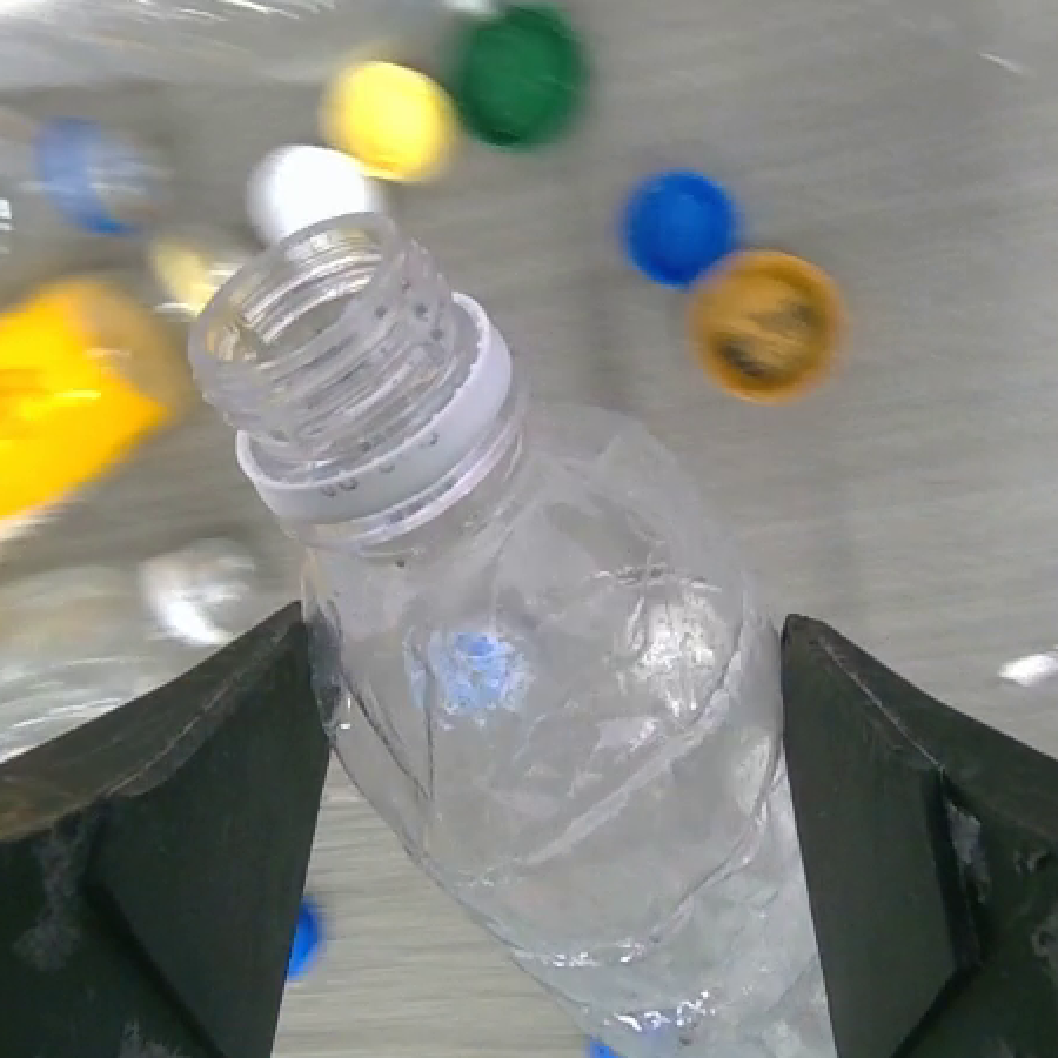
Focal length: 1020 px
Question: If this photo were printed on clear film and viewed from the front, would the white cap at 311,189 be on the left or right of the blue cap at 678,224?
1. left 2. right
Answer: 1

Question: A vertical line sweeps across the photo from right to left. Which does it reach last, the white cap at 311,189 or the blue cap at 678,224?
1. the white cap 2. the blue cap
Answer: 1

